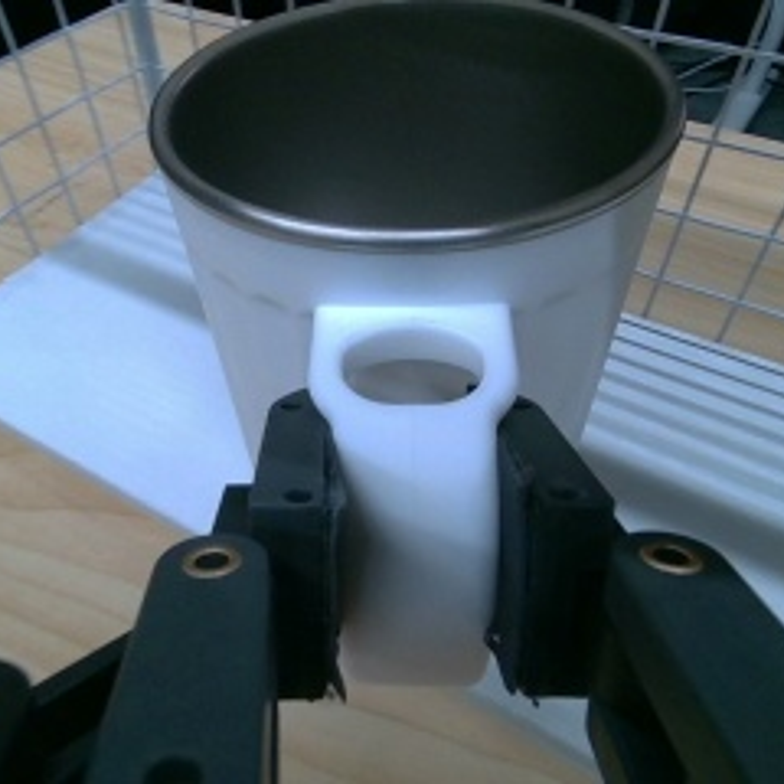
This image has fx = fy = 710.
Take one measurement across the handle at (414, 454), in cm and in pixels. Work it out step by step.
True size ≈ 4.8 cm
Edges: (414, 308), (414, 681)
Size in the image = 681 - 308 = 373 px
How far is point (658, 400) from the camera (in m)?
0.235
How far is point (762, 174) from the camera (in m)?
0.349
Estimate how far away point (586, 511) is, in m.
0.070
